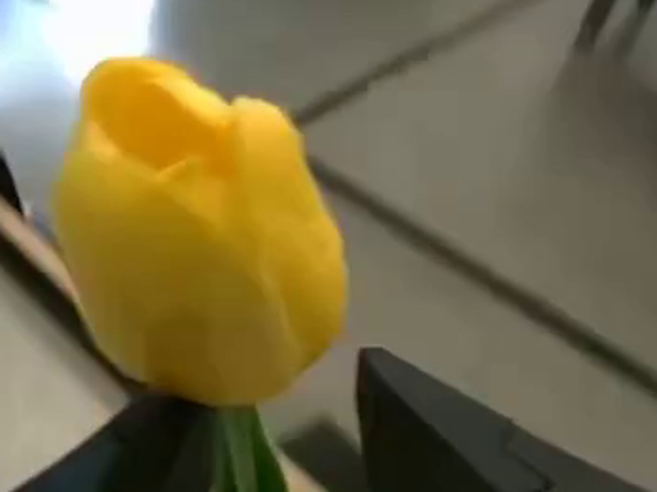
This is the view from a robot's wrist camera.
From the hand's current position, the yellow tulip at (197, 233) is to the left.
